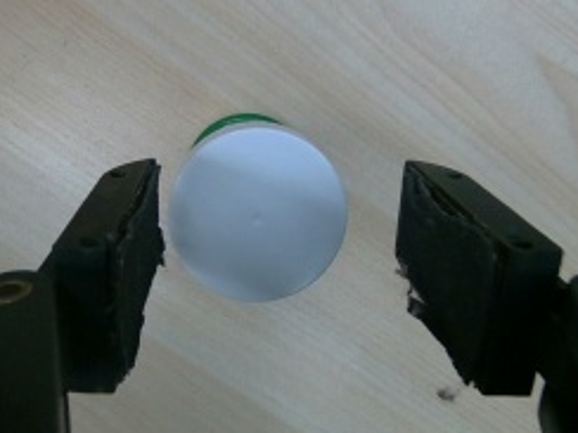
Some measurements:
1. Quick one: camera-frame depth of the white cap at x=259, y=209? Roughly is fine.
It's about 11 cm away.
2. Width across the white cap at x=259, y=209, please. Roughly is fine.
It's about 4 cm across.
